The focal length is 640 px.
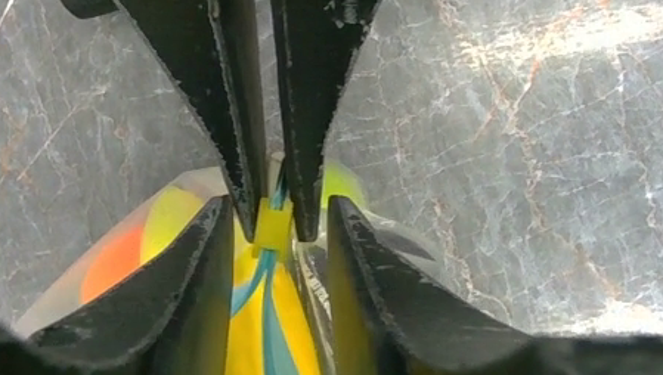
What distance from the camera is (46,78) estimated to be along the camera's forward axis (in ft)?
1.26

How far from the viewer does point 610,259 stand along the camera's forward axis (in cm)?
33.4

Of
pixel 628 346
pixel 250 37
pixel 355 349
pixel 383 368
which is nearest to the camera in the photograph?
pixel 628 346

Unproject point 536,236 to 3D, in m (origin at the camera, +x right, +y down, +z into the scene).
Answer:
(0.105, 0.025, 0.340)

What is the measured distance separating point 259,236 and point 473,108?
22.1cm

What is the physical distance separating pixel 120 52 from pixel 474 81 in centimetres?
20.9

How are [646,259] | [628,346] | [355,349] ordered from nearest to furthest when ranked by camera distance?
[628,346]
[355,349]
[646,259]

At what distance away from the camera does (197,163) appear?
0.37 metres

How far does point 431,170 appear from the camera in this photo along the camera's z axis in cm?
34.8

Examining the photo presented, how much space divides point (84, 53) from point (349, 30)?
0.32 meters

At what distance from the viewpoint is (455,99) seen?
345mm

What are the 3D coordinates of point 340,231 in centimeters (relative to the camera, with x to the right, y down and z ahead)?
(0.1, 0.8, 12.1)

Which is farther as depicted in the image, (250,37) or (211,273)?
(250,37)

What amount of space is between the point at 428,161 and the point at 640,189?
105mm

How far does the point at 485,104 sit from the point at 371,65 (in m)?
0.06

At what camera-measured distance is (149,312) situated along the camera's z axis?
3.22 inches

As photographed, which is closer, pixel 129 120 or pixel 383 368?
pixel 383 368

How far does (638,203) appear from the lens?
331mm

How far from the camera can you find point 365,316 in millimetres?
84

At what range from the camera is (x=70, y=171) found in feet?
1.26

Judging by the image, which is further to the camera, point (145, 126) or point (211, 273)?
point (145, 126)

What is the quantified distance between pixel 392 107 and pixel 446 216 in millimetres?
65

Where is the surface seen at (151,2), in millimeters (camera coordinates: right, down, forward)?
(-29, -29, 98)
